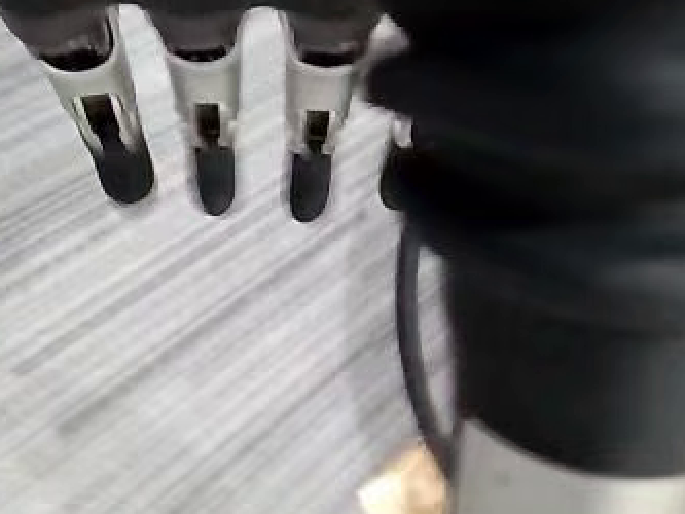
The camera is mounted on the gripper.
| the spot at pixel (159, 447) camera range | 59.4 centimeters |
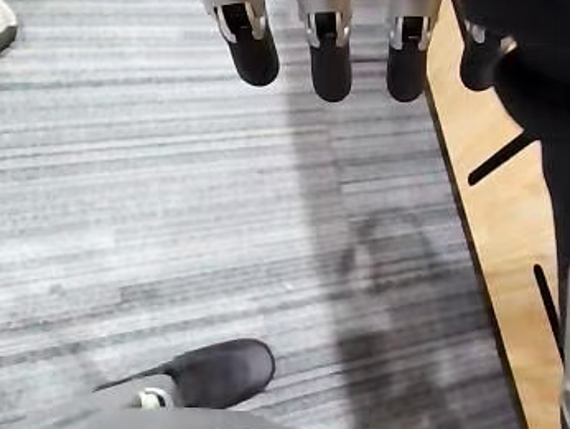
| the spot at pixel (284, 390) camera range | 58.5 centimeters |
